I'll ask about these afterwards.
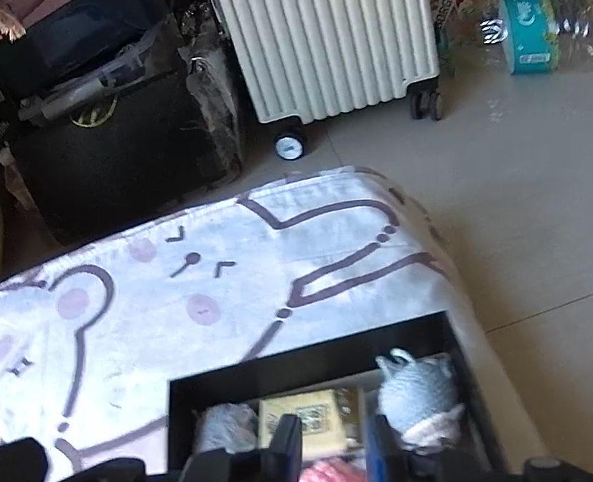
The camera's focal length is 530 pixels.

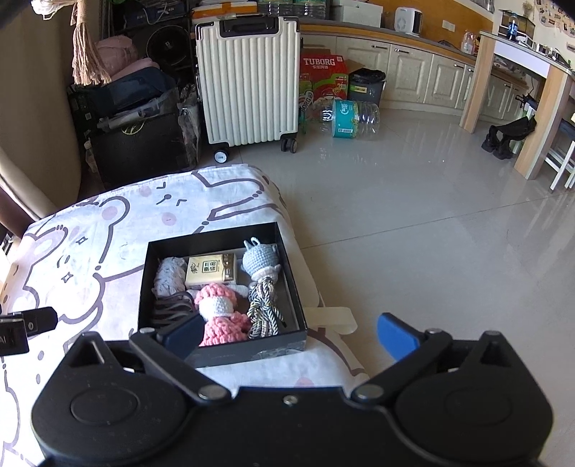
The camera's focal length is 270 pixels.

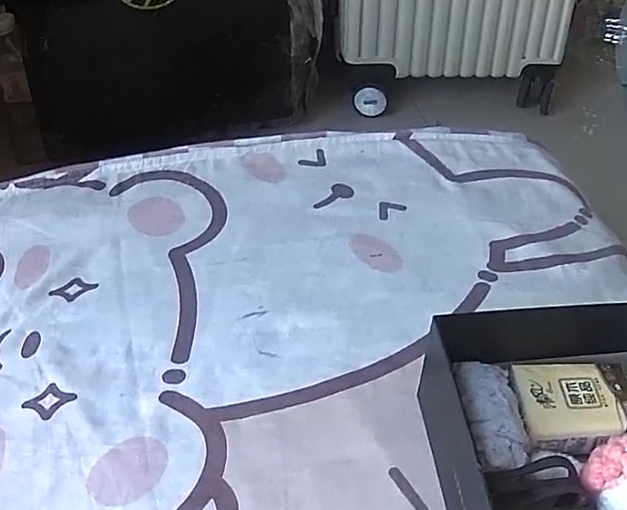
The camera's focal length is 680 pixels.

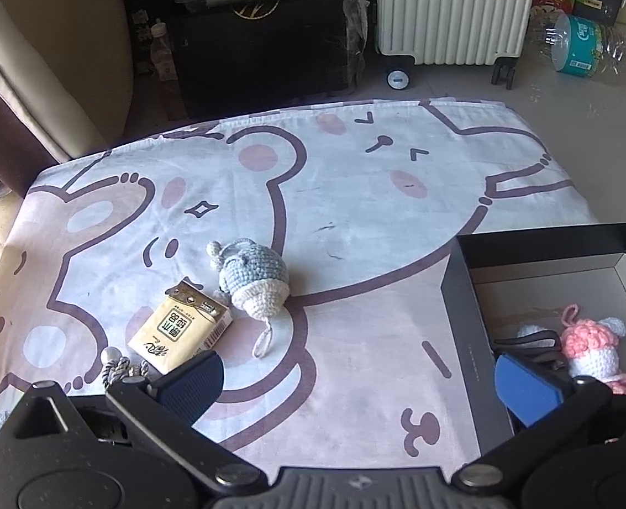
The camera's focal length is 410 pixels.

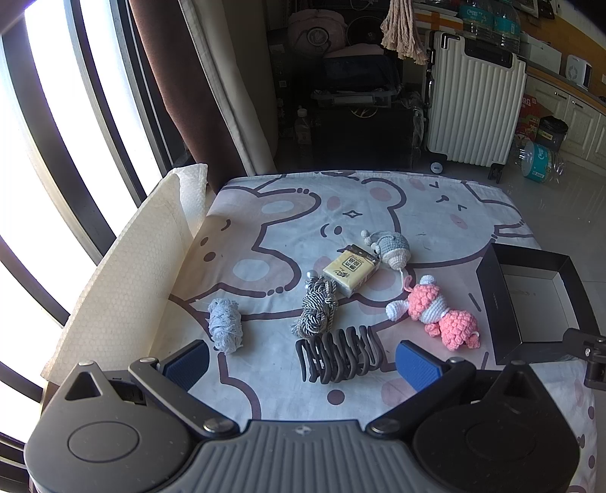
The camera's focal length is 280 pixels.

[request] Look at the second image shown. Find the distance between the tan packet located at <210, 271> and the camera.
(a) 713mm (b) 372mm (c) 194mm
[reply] b
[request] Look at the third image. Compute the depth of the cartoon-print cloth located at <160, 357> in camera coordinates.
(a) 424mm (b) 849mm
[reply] a
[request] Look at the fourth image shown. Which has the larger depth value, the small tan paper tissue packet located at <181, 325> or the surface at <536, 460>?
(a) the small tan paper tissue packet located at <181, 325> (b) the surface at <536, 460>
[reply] a
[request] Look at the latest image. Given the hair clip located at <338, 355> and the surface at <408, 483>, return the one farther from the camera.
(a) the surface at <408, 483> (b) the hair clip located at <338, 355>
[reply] b
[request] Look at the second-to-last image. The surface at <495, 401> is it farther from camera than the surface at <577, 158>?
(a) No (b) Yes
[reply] a
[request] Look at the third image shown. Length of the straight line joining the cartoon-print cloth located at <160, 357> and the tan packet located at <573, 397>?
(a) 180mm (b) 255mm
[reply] b
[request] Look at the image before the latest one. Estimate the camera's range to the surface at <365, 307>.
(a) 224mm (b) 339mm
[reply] b
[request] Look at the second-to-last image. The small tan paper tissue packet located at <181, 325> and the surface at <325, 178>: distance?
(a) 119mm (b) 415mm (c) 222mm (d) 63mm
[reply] c
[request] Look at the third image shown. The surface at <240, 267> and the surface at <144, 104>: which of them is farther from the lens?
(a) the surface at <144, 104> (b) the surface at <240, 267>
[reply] a
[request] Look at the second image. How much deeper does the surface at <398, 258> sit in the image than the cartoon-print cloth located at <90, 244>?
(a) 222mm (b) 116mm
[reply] a
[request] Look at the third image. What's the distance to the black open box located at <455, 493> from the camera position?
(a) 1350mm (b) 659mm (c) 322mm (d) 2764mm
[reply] c
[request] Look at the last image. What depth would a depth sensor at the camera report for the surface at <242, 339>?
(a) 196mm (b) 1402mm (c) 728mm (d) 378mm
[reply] d
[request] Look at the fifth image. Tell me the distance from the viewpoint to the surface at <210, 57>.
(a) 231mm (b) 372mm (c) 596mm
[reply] b
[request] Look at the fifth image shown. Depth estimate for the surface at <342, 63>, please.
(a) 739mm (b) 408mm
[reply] a
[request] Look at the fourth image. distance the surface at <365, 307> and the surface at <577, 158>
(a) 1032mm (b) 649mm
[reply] b
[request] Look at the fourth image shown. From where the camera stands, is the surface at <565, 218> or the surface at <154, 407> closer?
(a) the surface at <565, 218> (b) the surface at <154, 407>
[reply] b
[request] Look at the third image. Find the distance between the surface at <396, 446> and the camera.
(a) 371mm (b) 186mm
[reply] a
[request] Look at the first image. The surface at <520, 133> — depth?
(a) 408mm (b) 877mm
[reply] b
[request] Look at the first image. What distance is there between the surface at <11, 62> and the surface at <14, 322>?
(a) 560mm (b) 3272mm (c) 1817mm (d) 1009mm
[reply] a
